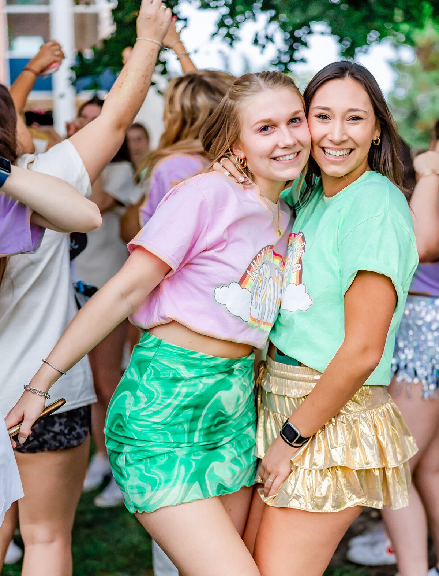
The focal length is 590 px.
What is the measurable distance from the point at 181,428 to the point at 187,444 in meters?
0.05

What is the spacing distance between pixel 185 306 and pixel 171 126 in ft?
4.32

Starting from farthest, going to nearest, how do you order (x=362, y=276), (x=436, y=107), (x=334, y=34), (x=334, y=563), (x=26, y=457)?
1. (x=436, y=107)
2. (x=334, y=563)
3. (x=334, y=34)
4. (x=26, y=457)
5. (x=362, y=276)

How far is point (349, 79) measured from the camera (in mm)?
1648

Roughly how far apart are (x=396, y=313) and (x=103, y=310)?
797 mm

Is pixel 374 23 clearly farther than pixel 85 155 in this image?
Yes

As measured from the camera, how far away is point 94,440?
3.74 meters

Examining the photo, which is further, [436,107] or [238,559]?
[436,107]

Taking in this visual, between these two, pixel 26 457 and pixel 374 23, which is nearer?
pixel 26 457

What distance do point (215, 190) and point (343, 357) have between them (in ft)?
1.80

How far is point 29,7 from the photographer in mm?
7613

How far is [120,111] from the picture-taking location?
6.15 feet

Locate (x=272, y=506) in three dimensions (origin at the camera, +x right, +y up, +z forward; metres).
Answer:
(0.15, -0.61, 1.65)

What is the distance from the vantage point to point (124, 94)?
1895 millimetres

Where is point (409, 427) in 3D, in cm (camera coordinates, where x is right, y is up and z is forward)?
(77, -56, 240)

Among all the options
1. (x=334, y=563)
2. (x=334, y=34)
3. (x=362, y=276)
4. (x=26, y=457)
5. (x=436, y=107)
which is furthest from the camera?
(x=436, y=107)

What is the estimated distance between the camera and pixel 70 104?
770 centimetres

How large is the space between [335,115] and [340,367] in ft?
2.28

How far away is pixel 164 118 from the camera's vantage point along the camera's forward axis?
2697mm

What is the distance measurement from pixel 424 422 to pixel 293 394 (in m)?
0.99

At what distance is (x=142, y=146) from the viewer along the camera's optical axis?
200 inches

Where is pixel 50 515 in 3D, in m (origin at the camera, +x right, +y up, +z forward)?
(-0.52, -0.70, 1.84)

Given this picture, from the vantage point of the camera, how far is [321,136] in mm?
1677
